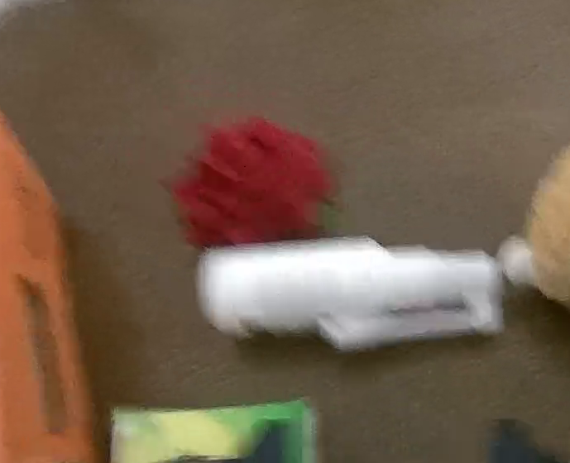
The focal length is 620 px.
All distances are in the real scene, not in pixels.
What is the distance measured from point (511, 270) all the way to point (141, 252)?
153 mm

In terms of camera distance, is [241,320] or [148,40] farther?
[148,40]

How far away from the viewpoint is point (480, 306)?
195 millimetres

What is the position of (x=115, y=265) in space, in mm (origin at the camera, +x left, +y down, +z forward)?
(74, 14, 263)

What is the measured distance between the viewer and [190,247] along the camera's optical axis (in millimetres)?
258

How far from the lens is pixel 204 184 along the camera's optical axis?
0.776 ft

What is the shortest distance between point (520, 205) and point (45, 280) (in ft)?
0.62

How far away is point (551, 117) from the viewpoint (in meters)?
0.25

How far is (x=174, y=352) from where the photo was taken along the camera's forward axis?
0.753 ft

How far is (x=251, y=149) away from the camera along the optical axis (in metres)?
0.23

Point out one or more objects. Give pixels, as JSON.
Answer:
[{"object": "green tissue packet", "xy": [198, 446]}]

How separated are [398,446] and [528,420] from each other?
0.04m

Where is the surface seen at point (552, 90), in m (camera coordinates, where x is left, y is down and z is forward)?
(-0.121, -0.068, 0.264)

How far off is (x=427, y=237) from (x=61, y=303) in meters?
0.15

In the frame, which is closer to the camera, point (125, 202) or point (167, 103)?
point (125, 202)

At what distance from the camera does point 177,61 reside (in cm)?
34.5

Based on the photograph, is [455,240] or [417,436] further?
[455,240]

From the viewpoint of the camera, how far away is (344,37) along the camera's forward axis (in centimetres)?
32.0
